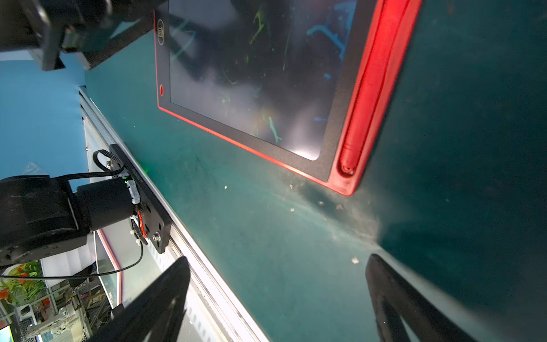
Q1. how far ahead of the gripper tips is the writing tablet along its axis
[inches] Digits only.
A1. 3.4

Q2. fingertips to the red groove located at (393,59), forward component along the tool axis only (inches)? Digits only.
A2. 1.4

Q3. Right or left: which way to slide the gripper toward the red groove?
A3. right

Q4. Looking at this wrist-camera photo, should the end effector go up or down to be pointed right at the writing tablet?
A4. up

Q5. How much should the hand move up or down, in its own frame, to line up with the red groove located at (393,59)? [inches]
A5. up by 3.5

